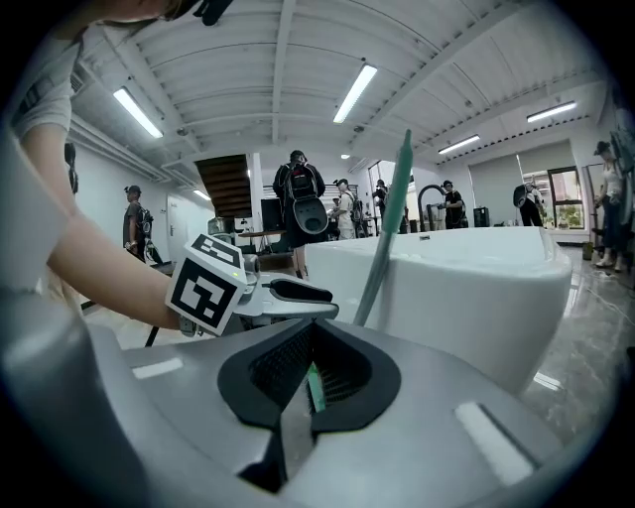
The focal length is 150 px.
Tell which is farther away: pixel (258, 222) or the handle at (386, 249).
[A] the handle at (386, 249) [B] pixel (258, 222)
[B] pixel (258, 222)

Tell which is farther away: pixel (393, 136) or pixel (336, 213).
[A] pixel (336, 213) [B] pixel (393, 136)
[B] pixel (393, 136)

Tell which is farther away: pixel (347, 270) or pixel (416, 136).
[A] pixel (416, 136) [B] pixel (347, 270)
[A] pixel (416, 136)

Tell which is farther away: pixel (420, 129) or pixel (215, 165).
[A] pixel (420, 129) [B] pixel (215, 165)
[B] pixel (215, 165)

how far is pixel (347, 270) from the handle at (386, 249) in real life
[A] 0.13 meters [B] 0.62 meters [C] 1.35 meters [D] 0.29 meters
[A] 0.13 meters

